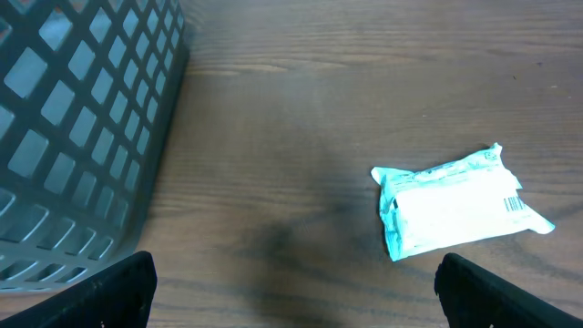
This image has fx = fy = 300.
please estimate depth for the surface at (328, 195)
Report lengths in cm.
27.8 centimeters
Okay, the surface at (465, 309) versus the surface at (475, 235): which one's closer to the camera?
the surface at (465, 309)
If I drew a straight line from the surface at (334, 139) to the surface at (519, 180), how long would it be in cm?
17.3 centimeters
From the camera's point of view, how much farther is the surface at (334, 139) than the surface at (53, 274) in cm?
11.9 centimeters
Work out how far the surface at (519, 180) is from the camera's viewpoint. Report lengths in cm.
26.7 centimeters
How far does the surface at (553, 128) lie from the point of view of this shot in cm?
29.0 centimeters
